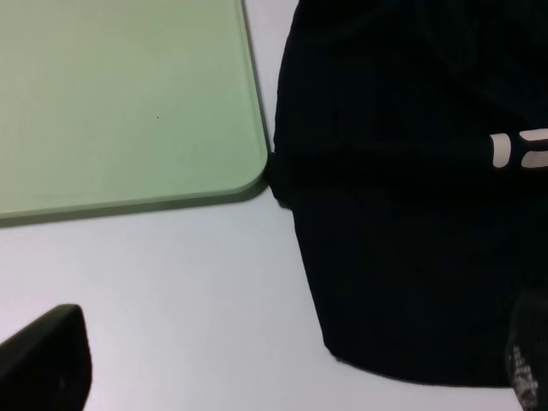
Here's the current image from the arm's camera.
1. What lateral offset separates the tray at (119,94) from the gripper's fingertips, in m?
I'd say 0.140 meters to the left.
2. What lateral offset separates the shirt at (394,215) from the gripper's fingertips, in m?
I'd say 0.088 meters to the right.
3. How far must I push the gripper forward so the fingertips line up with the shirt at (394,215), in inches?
Around 10.6 inches forward.
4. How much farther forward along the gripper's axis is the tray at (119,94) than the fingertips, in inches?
It's 14.0 inches.
